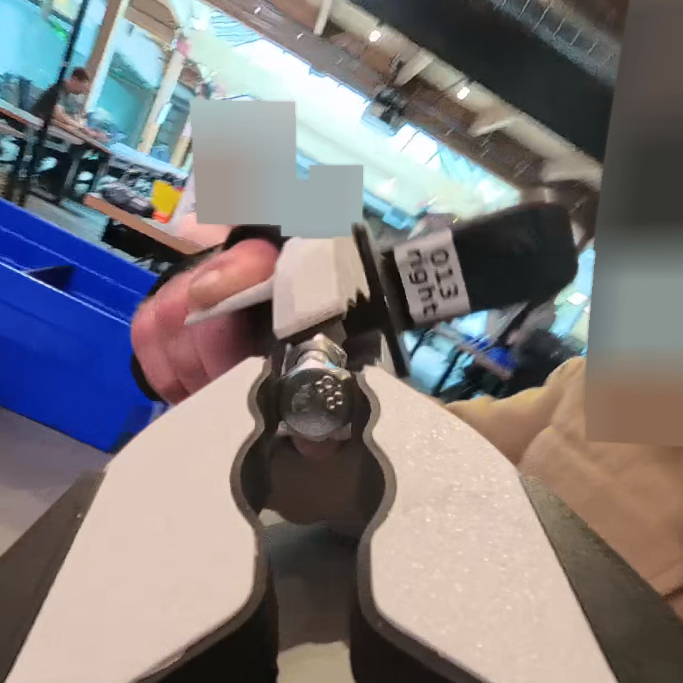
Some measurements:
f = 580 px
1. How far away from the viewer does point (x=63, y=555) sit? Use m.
Estimated at 0.073 m.
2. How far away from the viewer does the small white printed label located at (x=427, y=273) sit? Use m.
Estimated at 0.285 m.
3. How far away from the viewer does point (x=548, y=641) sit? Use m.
Estimated at 0.065 m.
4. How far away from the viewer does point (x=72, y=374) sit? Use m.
Estimated at 0.398 m.
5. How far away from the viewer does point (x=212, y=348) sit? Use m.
Estimated at 0.226 m.
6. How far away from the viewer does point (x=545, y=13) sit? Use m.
Estimated at 3.796 m.
